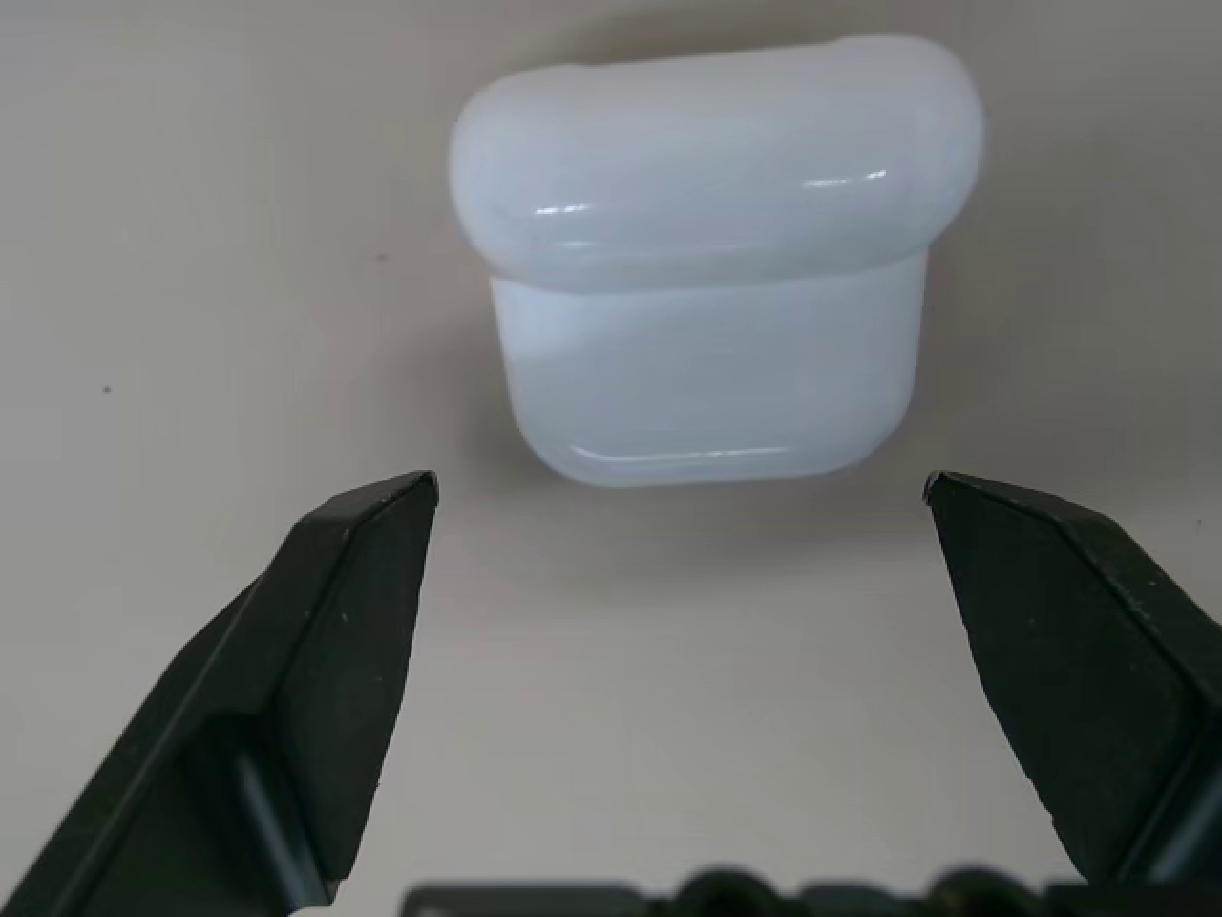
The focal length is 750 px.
What's the grasp width for the seated white earbud at pixel [701, 230]? (Unit: centimetres) Leave out the unit.
4.6

Say the depth of the seated white earbud at pixel [701, 230]. (Unit: centimetres) Leave out the unit.
7.7

